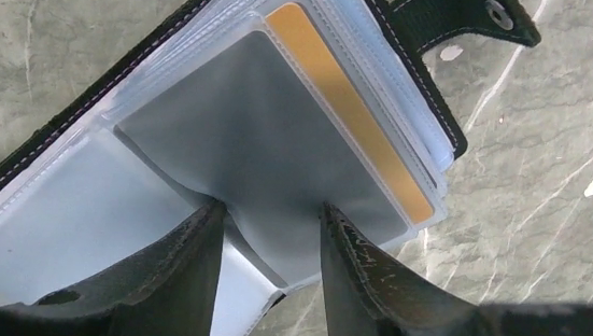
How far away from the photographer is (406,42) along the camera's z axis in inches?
5.95

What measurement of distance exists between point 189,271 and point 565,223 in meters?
0.190

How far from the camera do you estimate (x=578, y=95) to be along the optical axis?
188mm

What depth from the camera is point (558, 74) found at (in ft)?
0.592

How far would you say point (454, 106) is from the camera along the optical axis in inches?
6.83

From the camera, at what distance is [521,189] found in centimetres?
20.0

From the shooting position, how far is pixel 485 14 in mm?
125

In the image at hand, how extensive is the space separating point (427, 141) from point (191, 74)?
0.284ft

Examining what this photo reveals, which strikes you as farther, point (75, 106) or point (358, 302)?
point (75, 106)

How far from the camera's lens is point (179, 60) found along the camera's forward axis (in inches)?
4.84

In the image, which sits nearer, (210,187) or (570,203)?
(210,187)

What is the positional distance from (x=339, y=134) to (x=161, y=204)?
2.27 inches

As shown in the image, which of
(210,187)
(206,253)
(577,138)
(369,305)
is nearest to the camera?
(369,305)

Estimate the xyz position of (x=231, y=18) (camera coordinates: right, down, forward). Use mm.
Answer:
(-17, -39, 121)

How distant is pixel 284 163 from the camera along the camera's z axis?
0.137 m

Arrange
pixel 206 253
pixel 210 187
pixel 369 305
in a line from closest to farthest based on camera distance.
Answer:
pixel 369 305 < pixel 206 253 < pixel 210 187

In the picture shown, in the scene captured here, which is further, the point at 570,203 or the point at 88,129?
the point at 570,203

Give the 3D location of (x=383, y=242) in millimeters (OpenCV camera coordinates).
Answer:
(29, 25, 156)

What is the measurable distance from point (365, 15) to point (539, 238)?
0.142 metres

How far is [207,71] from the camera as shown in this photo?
4.74 inches

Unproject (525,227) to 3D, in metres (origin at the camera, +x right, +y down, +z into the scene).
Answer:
(0.103, 0.027, 0.211)

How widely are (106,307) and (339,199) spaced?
0.088 metres

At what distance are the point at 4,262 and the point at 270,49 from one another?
92 millimetres
